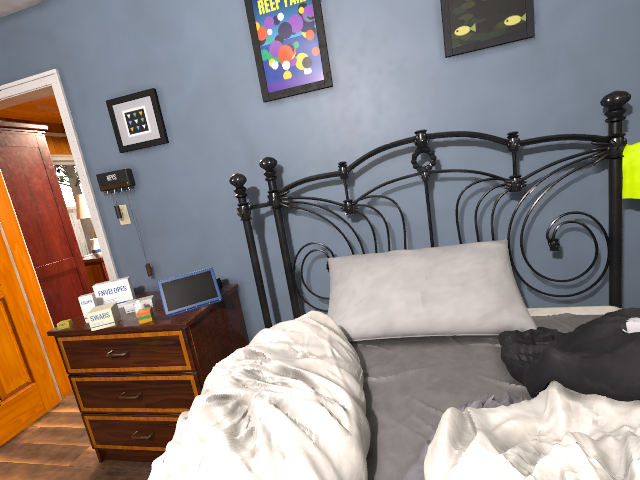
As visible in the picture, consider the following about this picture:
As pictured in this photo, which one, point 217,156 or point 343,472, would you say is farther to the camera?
point 217,156

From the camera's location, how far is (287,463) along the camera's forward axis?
0.637 metres

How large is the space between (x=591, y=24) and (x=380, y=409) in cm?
164.7

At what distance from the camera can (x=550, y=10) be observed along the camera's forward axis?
135.5 cm

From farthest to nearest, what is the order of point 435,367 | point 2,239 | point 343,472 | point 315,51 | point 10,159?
point 10,159 > point 2,239 > point 315,51 > point 435,367 > point 343,472

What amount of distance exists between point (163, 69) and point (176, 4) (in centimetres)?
30.7

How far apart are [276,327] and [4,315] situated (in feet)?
7.098

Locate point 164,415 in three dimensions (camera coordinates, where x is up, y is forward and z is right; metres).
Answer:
(-0.833, 1.614, -0.738)

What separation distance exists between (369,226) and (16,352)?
2.431 meters

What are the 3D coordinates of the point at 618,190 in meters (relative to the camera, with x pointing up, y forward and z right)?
(0.194, 1.331, 1.169)

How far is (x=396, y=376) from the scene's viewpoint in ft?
3.666

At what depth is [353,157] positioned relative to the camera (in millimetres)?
1649

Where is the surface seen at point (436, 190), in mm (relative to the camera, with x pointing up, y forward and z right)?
(233, 1599, 548)

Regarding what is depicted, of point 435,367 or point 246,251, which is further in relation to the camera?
point 246,251

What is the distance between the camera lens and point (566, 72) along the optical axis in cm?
138.9

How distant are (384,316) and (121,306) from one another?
1.416m

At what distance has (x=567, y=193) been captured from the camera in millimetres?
1484

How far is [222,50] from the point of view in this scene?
1.672 meters

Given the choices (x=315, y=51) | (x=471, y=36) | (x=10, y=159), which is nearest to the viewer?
(x=471, y=36)

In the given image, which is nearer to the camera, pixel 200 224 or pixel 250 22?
pixel 250 22

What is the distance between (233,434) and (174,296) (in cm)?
107.8

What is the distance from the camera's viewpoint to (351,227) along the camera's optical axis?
63.55 inches

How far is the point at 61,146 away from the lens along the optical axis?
4.229 meters
